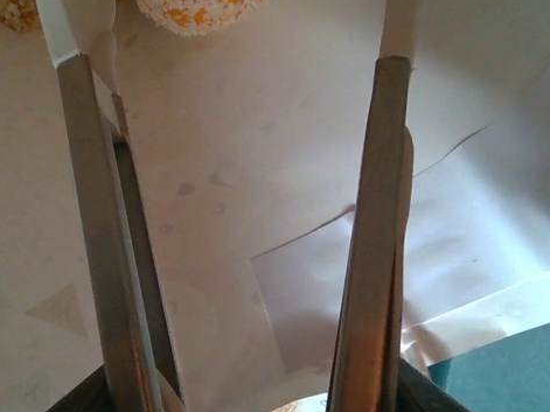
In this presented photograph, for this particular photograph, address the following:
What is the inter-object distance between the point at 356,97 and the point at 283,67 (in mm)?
35

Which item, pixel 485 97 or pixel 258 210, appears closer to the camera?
pixel 485 97

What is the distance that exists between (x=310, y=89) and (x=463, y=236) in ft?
0.28

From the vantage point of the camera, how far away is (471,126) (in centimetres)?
16.9

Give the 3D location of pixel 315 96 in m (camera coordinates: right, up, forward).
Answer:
(0.017, 0.046, 0.196)

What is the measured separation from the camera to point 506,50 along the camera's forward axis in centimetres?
15.8

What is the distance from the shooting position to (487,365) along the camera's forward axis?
0.18m

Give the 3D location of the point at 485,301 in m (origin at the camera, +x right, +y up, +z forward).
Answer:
(0.079, -0.036, 0.176)

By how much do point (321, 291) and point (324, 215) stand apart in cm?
3.8

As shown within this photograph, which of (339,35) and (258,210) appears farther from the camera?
(258,210)

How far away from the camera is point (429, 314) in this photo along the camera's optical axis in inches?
7.44

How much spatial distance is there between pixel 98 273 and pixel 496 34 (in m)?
0.15

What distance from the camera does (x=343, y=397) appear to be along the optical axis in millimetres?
72

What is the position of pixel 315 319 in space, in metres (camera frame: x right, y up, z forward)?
(0.020, -0.056, 0.225)

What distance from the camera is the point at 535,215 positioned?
0.16 metres

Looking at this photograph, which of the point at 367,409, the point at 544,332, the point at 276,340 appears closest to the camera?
the point at 367,409

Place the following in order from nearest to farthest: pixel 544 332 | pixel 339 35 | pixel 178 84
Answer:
pixel 544 332 < pixel 339 35 < pixel 178 84

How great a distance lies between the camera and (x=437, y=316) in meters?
0.19

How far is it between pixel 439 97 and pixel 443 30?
23 mm

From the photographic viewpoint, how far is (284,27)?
0.632 ft

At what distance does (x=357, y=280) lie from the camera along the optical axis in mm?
79

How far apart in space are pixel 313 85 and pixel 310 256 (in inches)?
3.08

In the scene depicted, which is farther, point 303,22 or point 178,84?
point 178,84
